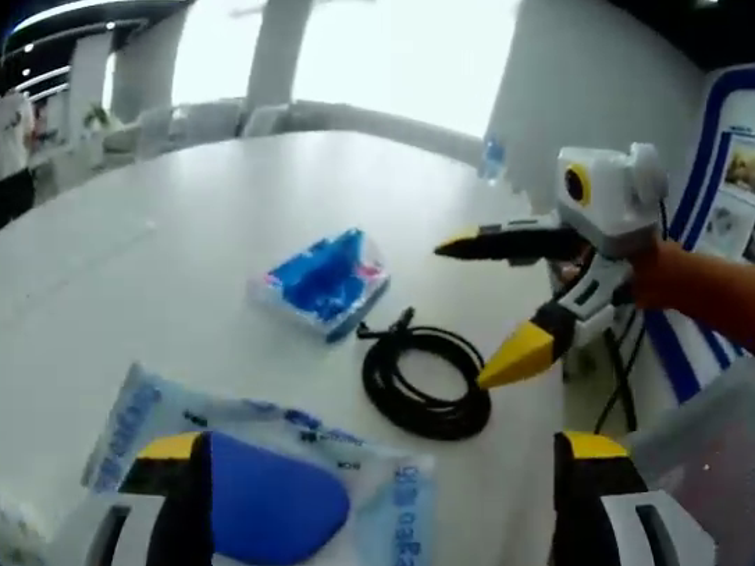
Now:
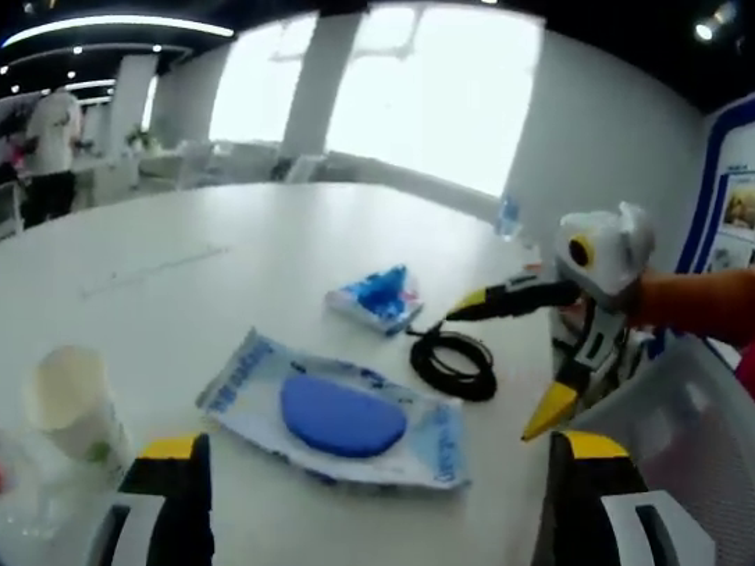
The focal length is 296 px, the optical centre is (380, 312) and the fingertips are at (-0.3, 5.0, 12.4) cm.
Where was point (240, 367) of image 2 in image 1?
[120, 429]
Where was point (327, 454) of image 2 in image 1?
[233, 561]
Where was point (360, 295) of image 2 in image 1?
[290, 285]
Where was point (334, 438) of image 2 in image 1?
[241, 540]
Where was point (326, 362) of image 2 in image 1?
[233, 405]
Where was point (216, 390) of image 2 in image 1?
[98, 464]
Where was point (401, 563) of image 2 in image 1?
out of view
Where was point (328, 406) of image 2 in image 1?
[236, 485]
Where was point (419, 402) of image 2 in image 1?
[370, 466]
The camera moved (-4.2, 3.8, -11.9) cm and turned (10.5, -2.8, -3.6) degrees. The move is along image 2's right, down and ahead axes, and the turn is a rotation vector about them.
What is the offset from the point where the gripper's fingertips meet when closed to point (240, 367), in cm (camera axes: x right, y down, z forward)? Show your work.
Match in image 1: (120, 429)
Lens distortion: too large to triangulate
Depth by eye ~ 23.4 cm
Right of the camera ~ -12.2 cm
Down from the camera ~ 4.8 cm
From the fingertips = (right, down, depth) - fingertips = (-12.2, 4.8, 23.4) - (-0.3, 5.0, 12.4) = (-11.9, -0.2, 11.0) cm
Is that point where the fingertips would close? no
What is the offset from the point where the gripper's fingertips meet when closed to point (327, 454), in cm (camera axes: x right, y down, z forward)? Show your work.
Match in image 1: (233, 561)
Lens distortion: too large to triangulate
Depth by eye ~ 19.6 cm
Right of the camera ~ -3.9 cm
Down from the camera ~ 10.3 cm
From the fingertips = (right, down, depth) - fingertips = (-3.9, 10.3, 19.6) - (-0.3, 5.0, 12.4) = (-3.6, 5.3, 7.2) cm
Is that point where the fingertips would close? no
